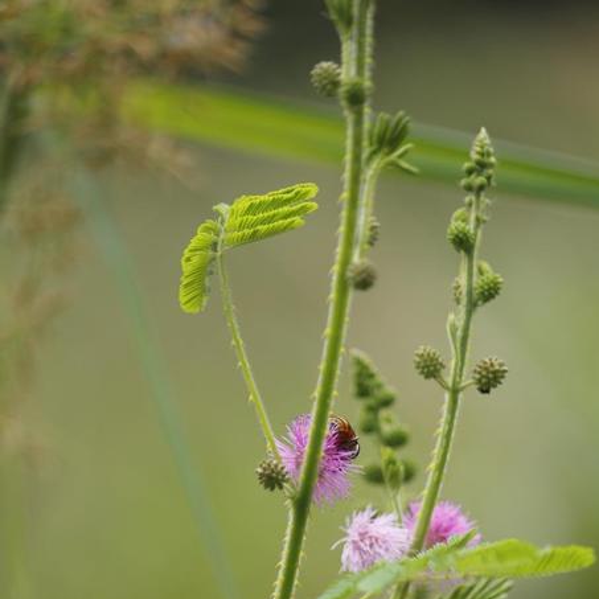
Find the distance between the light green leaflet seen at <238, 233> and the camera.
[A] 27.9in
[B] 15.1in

[B]

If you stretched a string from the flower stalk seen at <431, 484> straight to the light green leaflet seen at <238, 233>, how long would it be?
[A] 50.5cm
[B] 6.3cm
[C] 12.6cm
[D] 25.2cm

[B]

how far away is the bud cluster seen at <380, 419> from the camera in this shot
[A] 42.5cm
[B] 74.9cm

[A]

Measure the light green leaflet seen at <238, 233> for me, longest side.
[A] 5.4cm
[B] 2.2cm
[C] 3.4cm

[C]

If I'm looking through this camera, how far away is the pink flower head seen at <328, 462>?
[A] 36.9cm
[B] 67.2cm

[A]

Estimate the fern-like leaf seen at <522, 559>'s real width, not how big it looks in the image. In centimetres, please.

0.7cm

